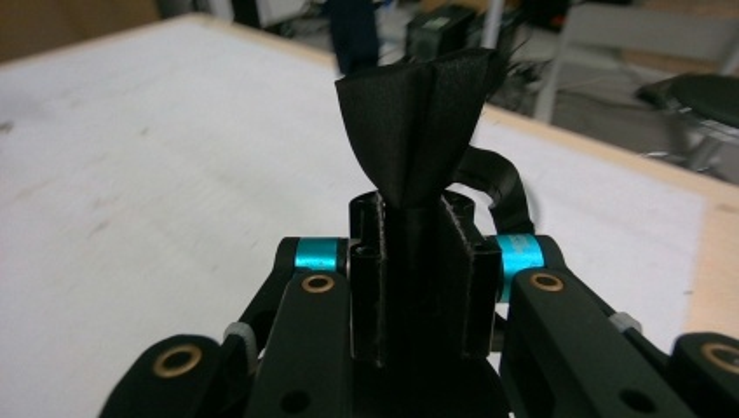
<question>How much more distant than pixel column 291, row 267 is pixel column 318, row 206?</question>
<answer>9.3 inches</answer>
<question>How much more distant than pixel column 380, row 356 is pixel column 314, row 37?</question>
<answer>91.3 inches</answer>
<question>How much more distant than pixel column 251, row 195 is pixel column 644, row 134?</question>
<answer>49.7 inches</answer>
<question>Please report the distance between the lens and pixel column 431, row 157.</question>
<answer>3.5 inches</answer>
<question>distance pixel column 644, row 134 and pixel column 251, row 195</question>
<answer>71.3 inches</answer>
